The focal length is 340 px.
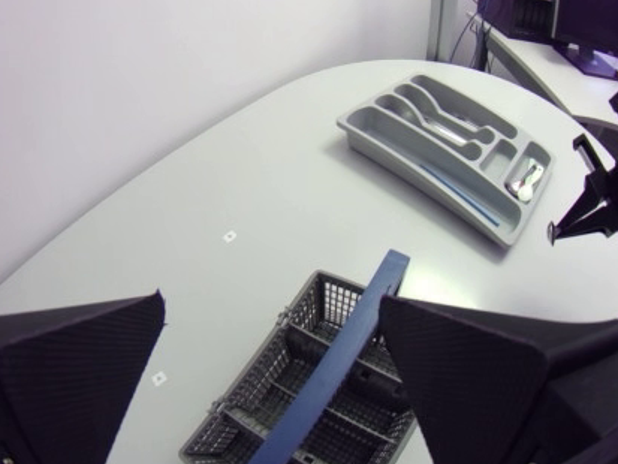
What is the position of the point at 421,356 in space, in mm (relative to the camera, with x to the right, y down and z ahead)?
(30, 33, 82)

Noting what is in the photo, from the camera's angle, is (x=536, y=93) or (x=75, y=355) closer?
(x=75, y=355)

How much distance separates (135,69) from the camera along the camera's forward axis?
49.1cm

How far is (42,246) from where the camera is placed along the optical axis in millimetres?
520

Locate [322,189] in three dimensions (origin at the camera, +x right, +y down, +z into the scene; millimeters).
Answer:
(22, -69, 552)

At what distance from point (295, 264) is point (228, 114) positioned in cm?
43.0

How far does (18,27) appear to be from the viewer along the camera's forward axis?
11.29 inches

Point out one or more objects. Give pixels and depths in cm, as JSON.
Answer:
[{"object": "basket", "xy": [307, 398], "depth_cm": 16.6}]

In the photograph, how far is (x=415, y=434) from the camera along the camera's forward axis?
1.065 ft

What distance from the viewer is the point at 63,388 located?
1.95 inches

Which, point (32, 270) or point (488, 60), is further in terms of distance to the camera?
point (488, 60)

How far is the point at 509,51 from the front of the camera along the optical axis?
0.918 metres

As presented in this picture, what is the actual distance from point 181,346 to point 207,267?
124 mm

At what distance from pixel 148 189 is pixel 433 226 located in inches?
19.73

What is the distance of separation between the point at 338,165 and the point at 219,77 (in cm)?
32.2

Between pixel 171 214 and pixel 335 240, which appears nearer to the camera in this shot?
pixel 335 240

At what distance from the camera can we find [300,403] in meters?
0.165

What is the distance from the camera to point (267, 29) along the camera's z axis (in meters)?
0.653
